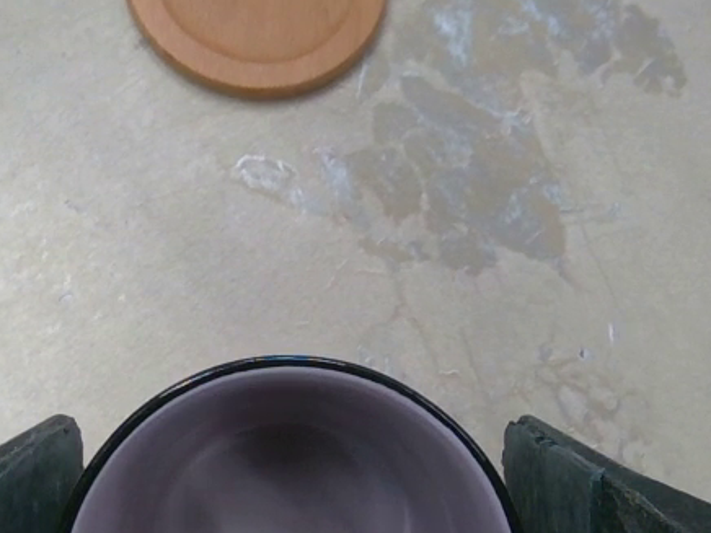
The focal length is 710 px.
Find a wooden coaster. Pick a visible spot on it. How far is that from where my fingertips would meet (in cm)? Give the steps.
Where the fingertips would meet: pixel (292, 431), depth ≈ 15.0 cm
Wooden coaster: pixel (260, 22), depth ≈ 23.7 cm
Ahead = object depth − fingertip depth = 23.7 − 15.0 = 8.7 cm
Right of the fingertips ≈ -1.2 cm
Down from the fingertips ≈ -12.8 cm
Distance = √(ahead² + right² + down²) = √(8.7² + (-1.2)² + (-12.8)²) = 15.5 cm
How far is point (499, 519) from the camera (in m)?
0.129
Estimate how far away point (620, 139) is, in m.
0.253
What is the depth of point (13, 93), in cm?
22.8
